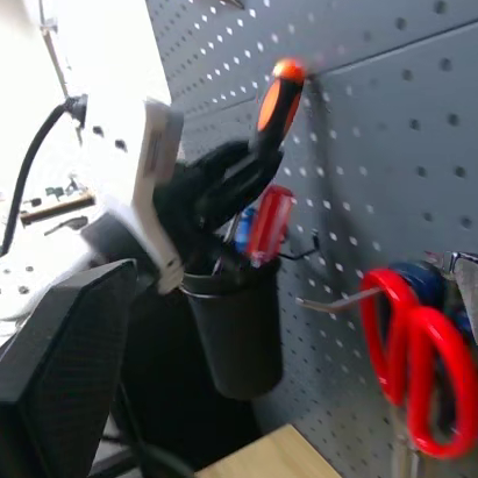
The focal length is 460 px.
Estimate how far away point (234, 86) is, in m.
0.420
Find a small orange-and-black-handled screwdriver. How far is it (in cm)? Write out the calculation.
Position in the image: (279, 105)
Edge pixels: (263, 154), (295, 59)
Apparent size = √((295 − 263)² + (154 − 59)²) = 100 px
True size ≈ 6.6 cm
Distance = focal length × true size / apparent size = 460 × 6.6 / 100 = 30.4 cm
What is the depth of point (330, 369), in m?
0.420
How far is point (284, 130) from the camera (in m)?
0.305
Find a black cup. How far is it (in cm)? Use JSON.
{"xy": [226, 300], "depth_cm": 32.1}
